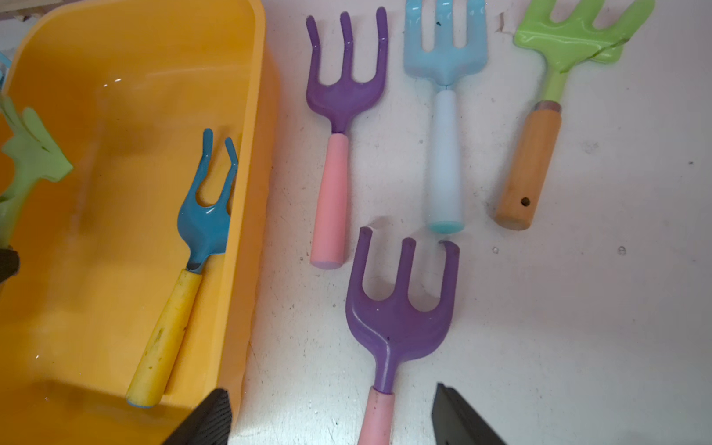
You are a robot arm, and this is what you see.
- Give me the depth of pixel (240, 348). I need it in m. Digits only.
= 0.200
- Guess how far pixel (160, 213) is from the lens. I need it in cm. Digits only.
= 26.8
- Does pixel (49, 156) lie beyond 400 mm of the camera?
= No.
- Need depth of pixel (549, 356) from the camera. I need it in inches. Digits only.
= 8.0
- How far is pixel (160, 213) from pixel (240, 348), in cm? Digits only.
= 15.4
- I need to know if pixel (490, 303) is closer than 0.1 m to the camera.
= No.
